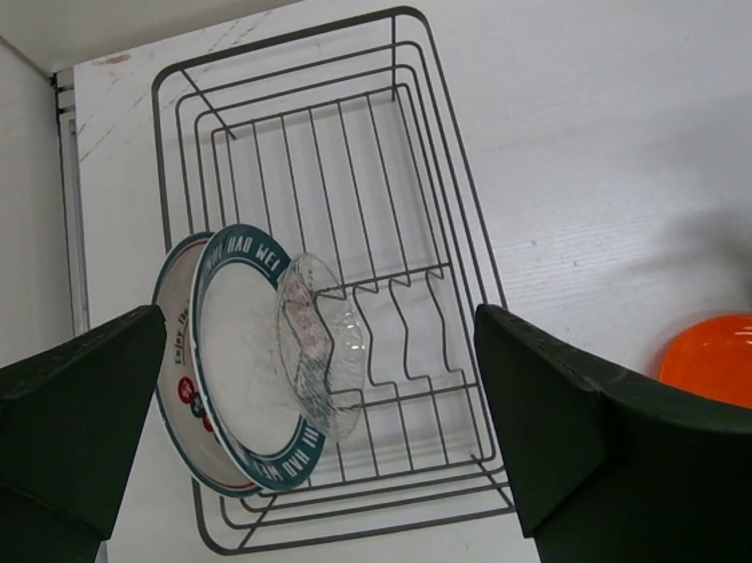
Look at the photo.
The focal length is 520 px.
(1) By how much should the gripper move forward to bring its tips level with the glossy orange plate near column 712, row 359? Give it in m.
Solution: roughly 0.130 m
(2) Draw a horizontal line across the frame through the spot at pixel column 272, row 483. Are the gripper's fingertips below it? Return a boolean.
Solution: false
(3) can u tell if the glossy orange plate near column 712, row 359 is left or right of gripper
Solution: right
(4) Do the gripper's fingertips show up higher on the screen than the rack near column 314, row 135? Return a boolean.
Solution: false
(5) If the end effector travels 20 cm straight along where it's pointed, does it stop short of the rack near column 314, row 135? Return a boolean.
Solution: true
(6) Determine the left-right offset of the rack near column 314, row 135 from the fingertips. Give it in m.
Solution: left: 0.014 m
